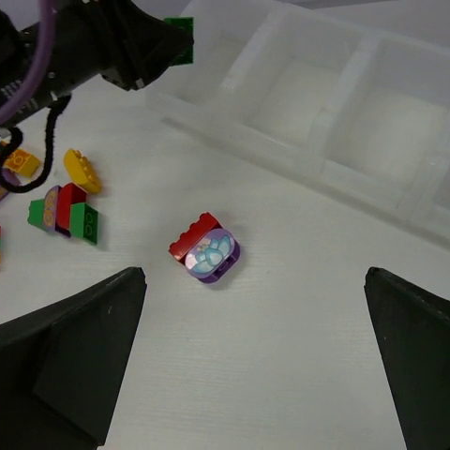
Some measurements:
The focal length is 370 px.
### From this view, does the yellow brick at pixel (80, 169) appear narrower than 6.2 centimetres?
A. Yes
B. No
A

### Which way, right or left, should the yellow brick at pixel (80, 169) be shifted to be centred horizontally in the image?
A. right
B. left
A

